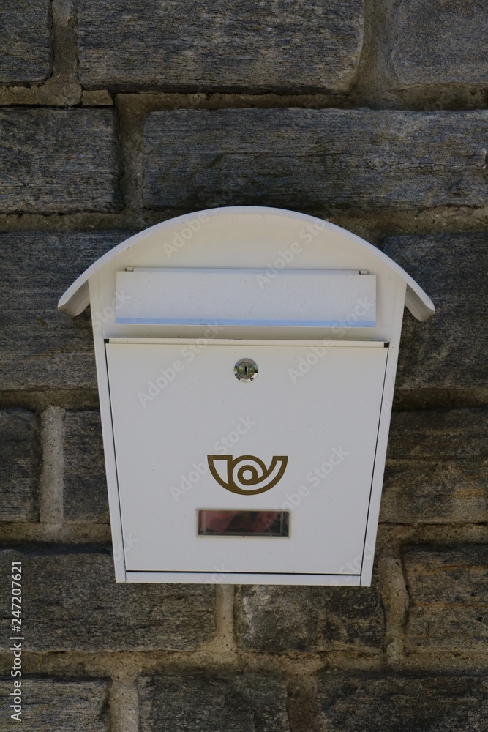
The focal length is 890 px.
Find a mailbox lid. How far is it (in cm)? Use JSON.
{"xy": [238, 424], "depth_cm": 86.9}
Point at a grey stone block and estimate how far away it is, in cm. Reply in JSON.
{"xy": [309, 618], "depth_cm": 104.9}
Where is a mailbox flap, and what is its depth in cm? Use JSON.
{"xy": [247, 298], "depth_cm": 83.7}
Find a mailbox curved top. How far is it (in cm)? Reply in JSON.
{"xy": [81, 288], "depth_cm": 86.6}
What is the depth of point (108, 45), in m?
0.98
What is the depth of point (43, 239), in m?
1.01
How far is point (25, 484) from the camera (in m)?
1.04
